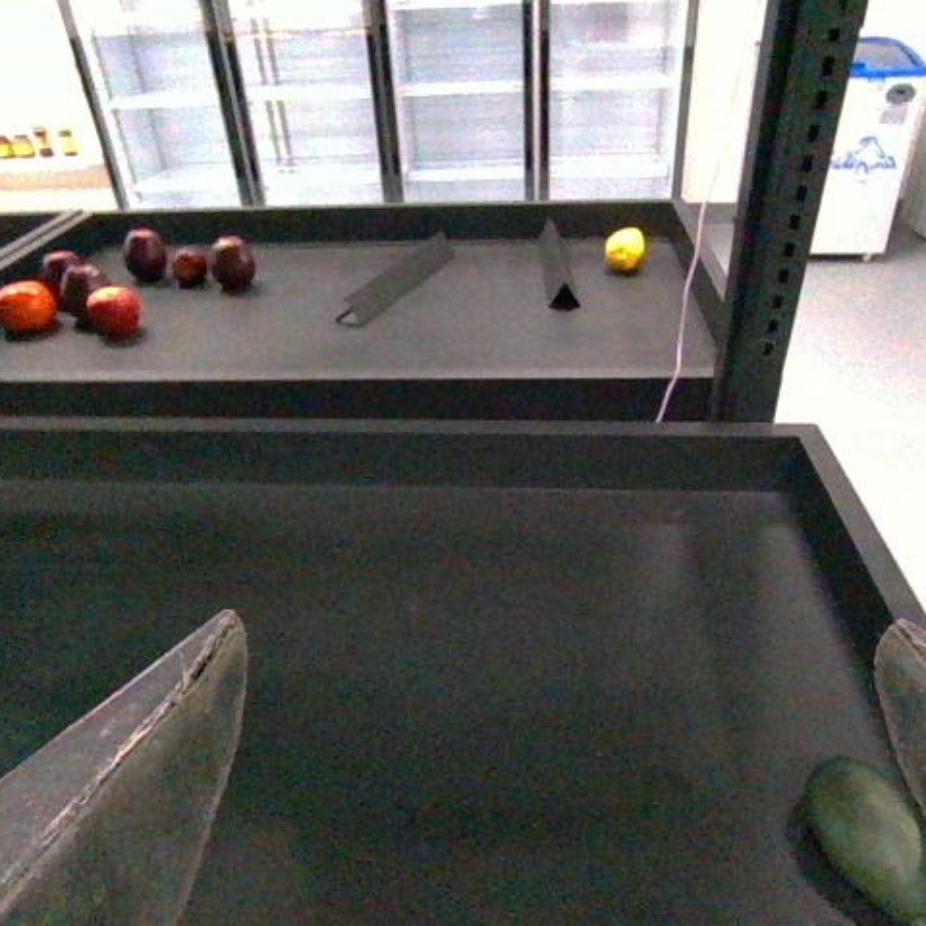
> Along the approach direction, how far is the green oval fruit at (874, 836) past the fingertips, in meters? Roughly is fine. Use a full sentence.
Projected onto the approach axis, the distance from the fingertips to the green oval fruit at (874, 836) comes to 0.20 m.
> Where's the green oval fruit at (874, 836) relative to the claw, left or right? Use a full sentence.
To grasp the green oval fruit at (874, 836), the jaws have to slide right.
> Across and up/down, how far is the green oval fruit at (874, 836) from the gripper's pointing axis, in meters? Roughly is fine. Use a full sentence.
The sideways and vertical offset from the gripper's axis to the green oval fruit at (874, 836) is 0.21 m right and 0.34 m down.
